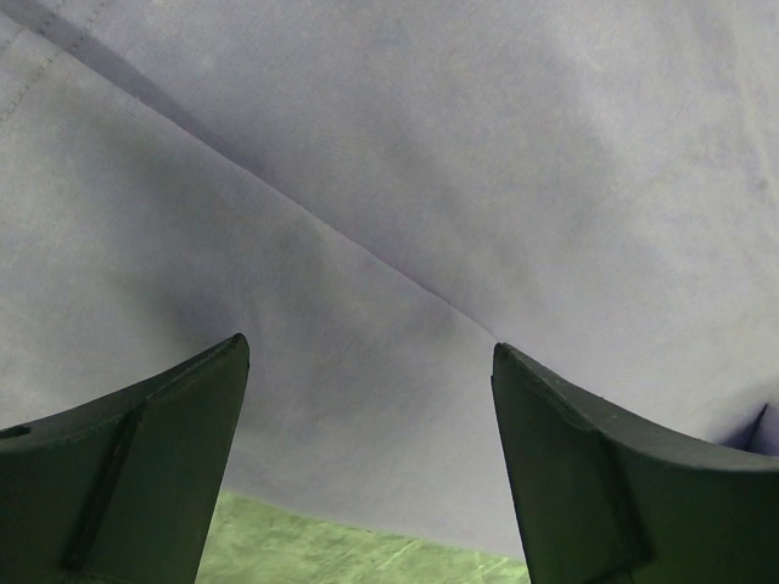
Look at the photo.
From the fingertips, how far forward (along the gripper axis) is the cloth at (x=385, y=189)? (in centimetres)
4.8 cm
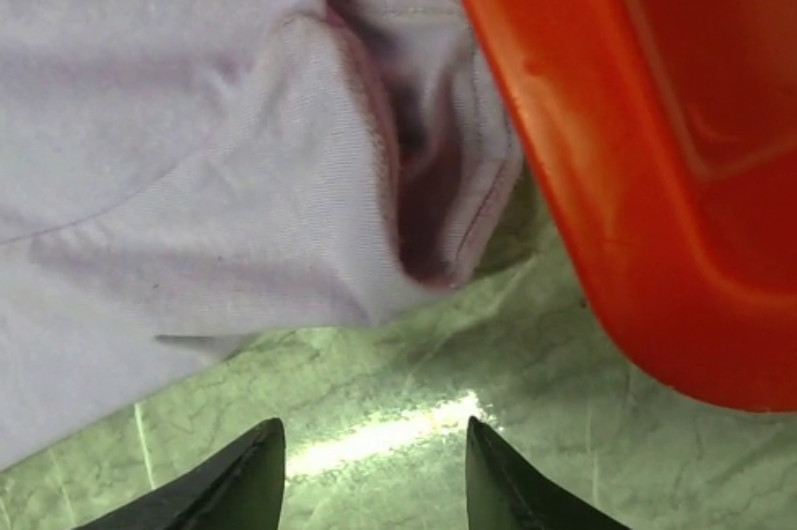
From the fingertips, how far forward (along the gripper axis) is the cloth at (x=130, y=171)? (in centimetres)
6.4 cm
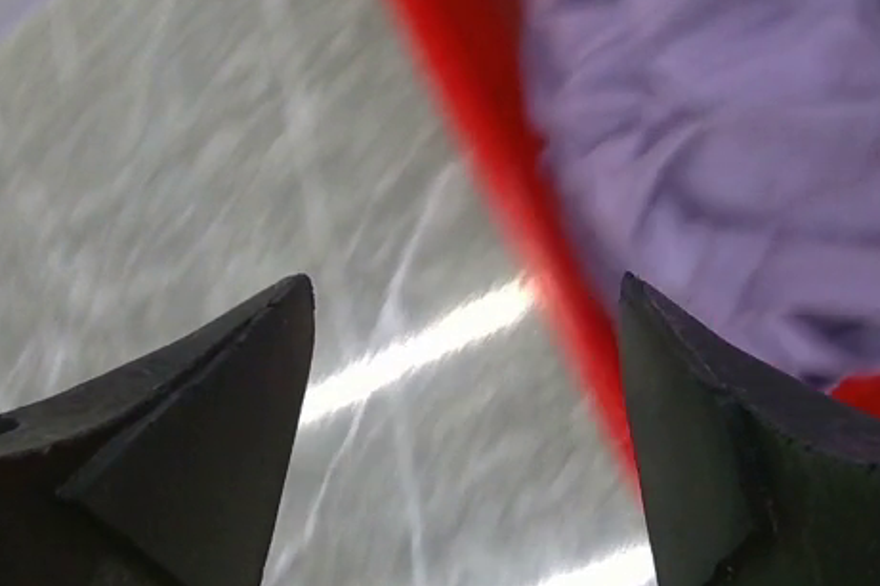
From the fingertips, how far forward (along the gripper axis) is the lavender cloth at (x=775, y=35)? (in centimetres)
12.3 cm
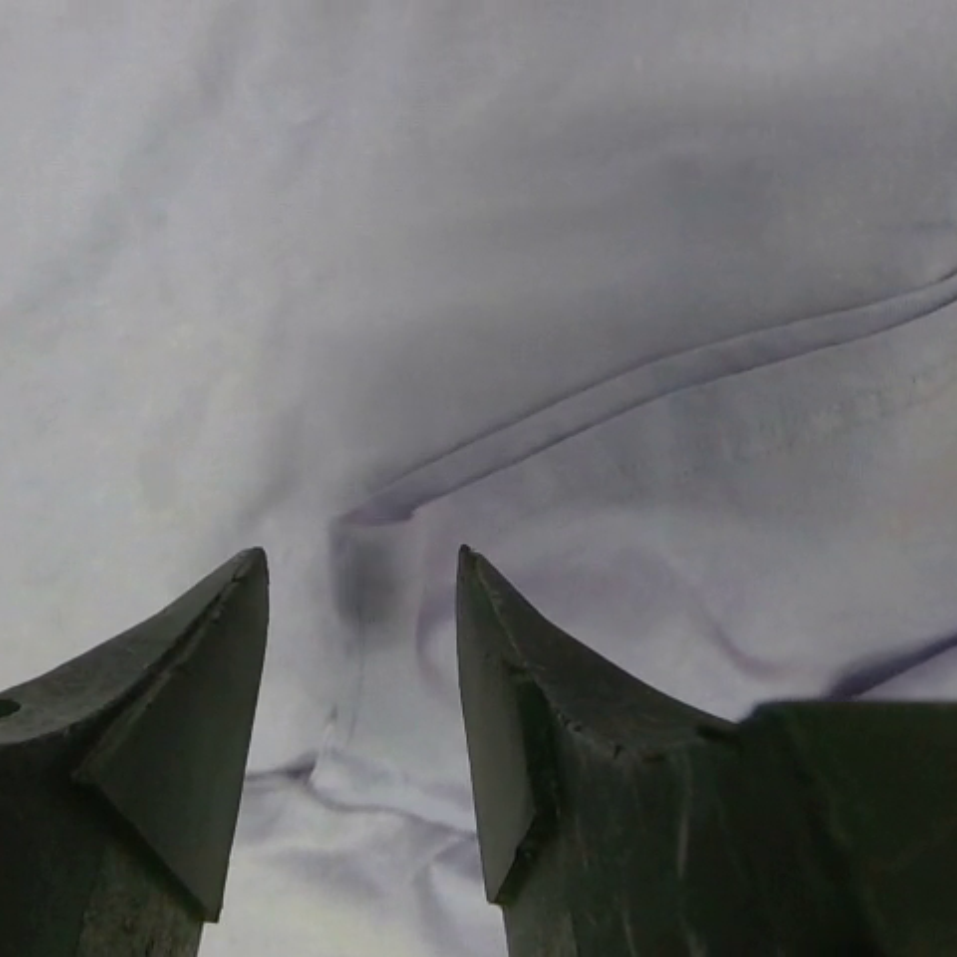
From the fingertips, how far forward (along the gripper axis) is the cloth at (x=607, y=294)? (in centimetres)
6.9 cm
